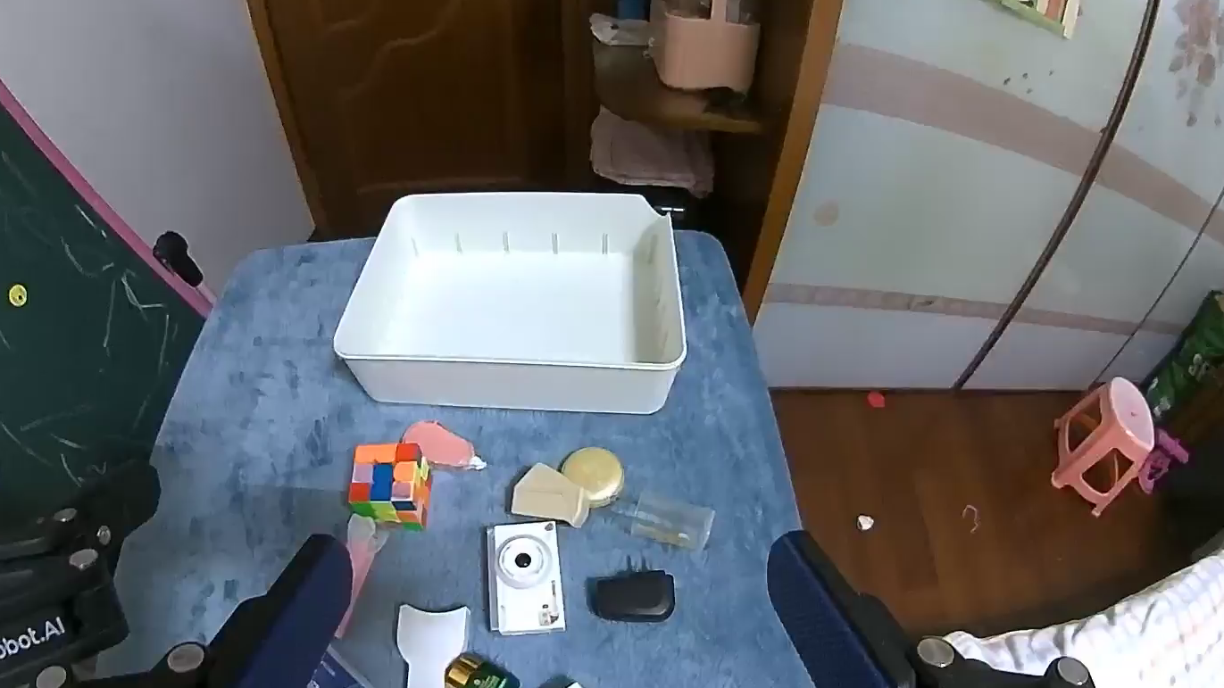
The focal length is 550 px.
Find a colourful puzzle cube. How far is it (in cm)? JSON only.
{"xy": [391, 477], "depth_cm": 41.6}
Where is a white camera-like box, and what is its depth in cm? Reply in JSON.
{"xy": [525, 574], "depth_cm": 40.1}
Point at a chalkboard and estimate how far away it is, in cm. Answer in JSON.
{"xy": [104, 328], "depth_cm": 55.6}
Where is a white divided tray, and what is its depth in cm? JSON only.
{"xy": [486, 300], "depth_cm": 60.2}
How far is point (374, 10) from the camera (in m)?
1.114
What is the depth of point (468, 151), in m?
1.479
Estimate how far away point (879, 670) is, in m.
0.069
